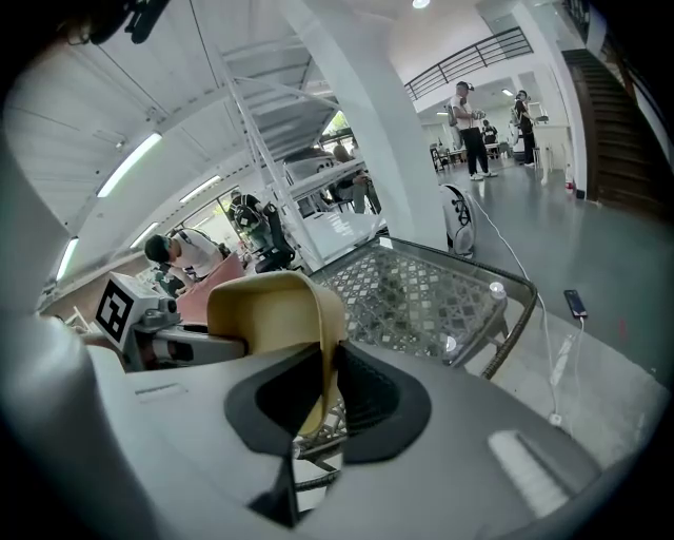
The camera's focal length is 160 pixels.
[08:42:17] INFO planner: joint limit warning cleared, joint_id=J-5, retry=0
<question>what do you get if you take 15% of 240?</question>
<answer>15% of 240 is 36.</answer>
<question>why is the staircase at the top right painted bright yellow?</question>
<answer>it isn't, it's dark brown</answer>
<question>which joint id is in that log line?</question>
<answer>J-5</answer>
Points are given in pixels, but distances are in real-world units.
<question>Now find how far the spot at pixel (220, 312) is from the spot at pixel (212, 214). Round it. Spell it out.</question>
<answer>five hundred seventy-six centimetres</answer>
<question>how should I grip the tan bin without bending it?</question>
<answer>Pinch one wall near the rim with light force and lift it slowly and level.</answer>
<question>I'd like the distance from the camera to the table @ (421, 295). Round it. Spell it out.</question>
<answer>thirty-five centimetres</answer>
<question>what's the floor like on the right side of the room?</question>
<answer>smooth, shiny grey floor</answer>
